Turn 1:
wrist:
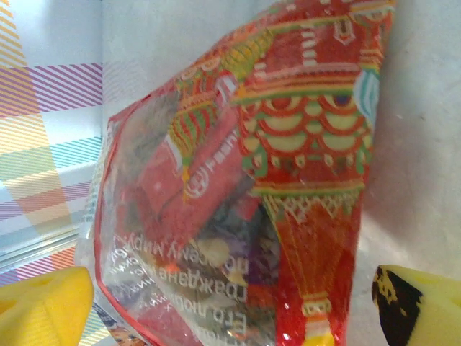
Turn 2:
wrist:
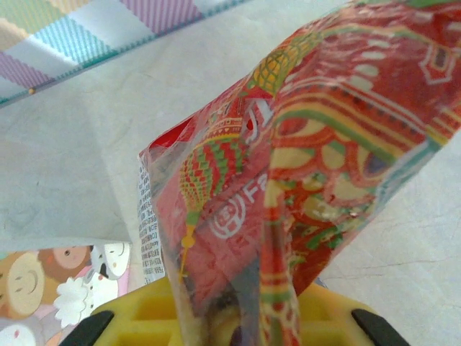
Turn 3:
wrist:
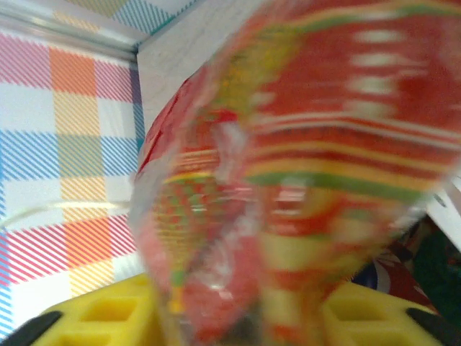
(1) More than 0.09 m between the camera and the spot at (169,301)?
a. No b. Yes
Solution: a.
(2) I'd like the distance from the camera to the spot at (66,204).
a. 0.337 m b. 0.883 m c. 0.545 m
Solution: c.
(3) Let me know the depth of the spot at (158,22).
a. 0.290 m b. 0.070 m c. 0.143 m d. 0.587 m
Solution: d.
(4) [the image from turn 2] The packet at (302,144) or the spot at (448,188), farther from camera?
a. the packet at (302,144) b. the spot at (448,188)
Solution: b.
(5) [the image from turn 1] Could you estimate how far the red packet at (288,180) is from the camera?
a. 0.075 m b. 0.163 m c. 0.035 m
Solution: a.
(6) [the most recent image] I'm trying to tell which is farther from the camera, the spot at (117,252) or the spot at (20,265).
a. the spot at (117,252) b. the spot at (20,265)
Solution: a.
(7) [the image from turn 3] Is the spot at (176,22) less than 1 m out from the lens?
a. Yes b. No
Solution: a.
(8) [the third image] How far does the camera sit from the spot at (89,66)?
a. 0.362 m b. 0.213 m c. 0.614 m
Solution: c.
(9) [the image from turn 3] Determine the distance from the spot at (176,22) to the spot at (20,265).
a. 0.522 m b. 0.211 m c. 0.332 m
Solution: a.
